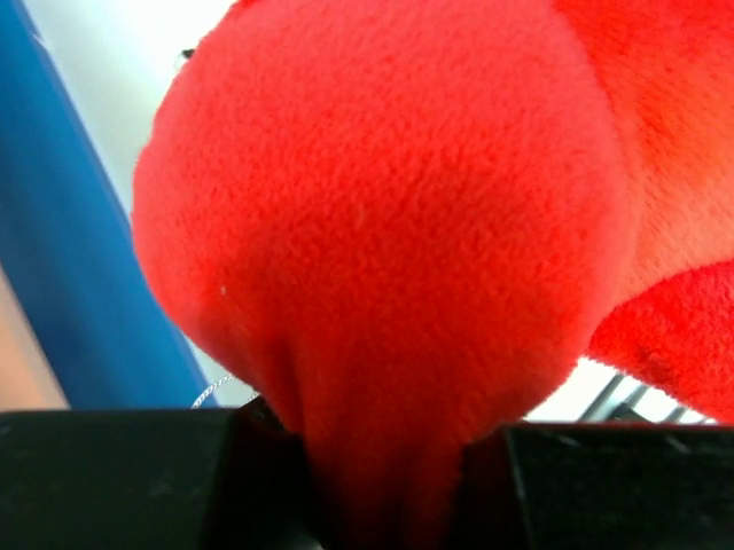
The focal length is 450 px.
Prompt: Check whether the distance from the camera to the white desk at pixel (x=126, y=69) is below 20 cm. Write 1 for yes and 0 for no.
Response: 0

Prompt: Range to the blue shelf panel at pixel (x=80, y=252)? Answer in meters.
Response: 0.397 m

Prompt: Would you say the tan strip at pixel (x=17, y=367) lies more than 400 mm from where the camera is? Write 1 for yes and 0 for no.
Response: 0

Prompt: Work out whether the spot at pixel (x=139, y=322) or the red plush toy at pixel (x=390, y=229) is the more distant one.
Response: the spot at pixel (x=139, y=322)

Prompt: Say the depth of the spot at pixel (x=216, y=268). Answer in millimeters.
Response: 61 mm

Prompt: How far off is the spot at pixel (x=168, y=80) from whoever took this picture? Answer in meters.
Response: 0.376 m

